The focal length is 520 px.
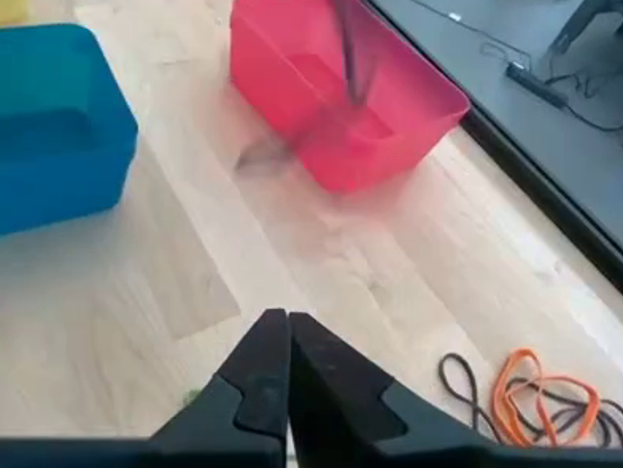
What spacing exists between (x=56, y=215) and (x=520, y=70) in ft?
7.916

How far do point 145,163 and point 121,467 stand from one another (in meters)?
0.371

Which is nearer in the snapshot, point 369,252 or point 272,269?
point 272,269

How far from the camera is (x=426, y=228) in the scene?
43.1 centimetres

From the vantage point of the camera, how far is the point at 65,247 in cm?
31.6

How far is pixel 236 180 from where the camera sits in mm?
397

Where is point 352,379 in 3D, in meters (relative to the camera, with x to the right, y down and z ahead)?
(0.006, 0.021, 0.075)

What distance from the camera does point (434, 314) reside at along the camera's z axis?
1.247ft

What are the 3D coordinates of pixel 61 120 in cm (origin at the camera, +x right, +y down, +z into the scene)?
(-19.2, -8.8, 37.6)

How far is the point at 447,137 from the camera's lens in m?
0.512

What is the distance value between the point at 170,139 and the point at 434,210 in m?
0.224

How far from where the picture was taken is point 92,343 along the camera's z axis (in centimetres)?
28.6

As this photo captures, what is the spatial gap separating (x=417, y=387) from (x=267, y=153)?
8.34 inches

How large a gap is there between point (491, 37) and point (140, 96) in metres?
2.483

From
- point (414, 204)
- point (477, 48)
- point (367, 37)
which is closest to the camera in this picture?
point (414, 204)

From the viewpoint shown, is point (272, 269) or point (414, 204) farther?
point (414, 204)

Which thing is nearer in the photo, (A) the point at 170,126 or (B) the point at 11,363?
(B) the point at 11,363

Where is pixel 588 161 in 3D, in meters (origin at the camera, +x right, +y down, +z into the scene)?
(1.047, -0.275, 2.123)

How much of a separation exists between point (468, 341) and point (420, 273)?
0.059m

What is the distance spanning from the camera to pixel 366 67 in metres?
0.497

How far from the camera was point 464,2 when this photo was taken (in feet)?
8.914

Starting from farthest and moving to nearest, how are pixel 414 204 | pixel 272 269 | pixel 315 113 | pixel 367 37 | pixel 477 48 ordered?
pixel 477 48 > pixel 367 37 > pixel 414 204 > pixel 315 113 > pixel 272 269

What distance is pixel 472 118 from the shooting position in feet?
1.704
